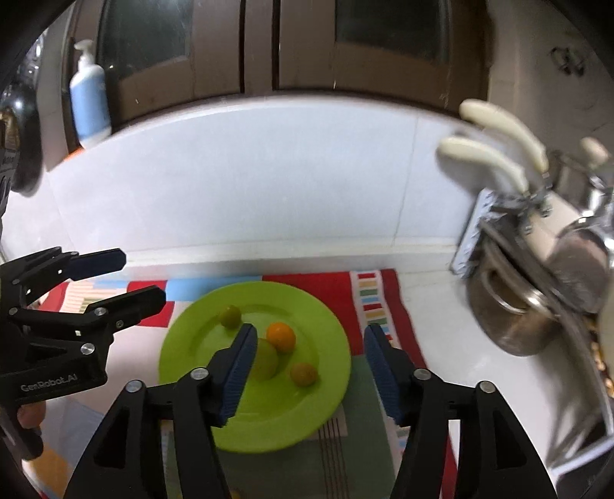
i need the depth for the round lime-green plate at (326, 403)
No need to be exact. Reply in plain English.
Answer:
About 199 millimeters from the camera.
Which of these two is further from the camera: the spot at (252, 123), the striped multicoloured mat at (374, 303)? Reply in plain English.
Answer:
My answer is the striped multicoloured mat at (374, 303).
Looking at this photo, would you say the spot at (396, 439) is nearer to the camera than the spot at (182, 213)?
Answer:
yes
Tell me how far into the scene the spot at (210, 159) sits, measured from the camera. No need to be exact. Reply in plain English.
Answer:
The depth is 246 millimeters.
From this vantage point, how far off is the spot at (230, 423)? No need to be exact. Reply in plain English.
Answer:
About 183 millimeters.
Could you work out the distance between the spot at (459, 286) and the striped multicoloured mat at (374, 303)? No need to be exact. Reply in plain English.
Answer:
About 174 millimeters apart.
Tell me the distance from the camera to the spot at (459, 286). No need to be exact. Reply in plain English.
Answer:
It's roughly 350 millimeters from the lens.
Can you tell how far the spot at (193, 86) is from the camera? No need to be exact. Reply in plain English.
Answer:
The camera is 229 millimeters from the spot at (193, 86).
